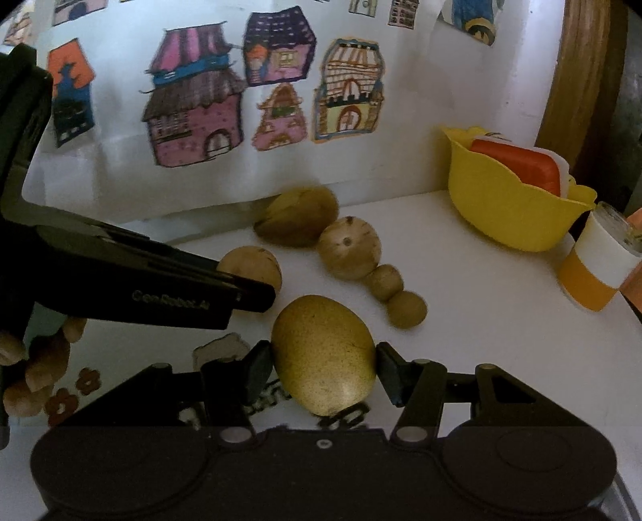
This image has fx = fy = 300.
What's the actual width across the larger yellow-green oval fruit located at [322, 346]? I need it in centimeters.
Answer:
4.5 cm.
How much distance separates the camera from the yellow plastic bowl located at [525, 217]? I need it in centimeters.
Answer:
24.8 cm.
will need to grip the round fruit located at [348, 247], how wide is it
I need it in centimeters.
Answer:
4.5 cm.
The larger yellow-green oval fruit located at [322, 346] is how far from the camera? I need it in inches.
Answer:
4.8 in.
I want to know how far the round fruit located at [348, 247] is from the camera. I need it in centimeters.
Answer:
22.0 cm.
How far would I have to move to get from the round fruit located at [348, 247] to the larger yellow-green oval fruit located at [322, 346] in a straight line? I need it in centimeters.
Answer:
11.2 cm.
